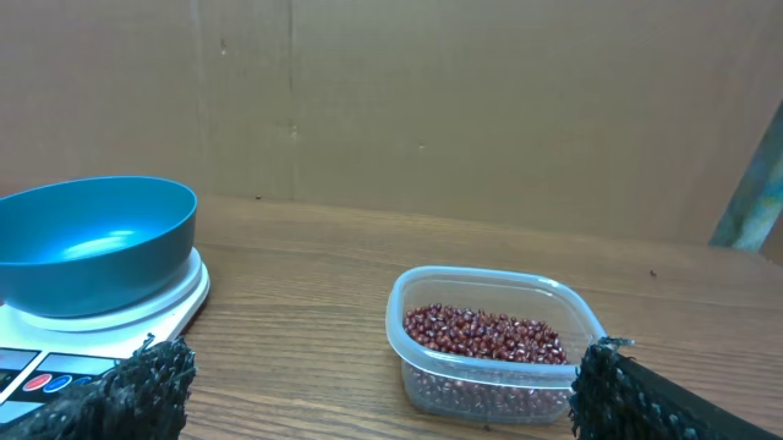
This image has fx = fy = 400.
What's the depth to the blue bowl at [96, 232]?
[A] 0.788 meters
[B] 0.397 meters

[B]

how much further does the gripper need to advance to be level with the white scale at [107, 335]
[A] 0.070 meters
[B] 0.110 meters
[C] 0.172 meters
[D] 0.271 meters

[C]

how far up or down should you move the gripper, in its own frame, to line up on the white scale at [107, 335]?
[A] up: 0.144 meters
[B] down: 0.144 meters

[B]

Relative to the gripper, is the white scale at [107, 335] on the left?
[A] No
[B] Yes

[B]

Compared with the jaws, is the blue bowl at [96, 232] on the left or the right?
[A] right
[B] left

[B]

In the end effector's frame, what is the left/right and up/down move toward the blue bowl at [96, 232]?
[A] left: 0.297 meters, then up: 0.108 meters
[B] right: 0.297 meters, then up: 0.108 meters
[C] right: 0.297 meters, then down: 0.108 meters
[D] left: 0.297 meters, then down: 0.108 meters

[D]

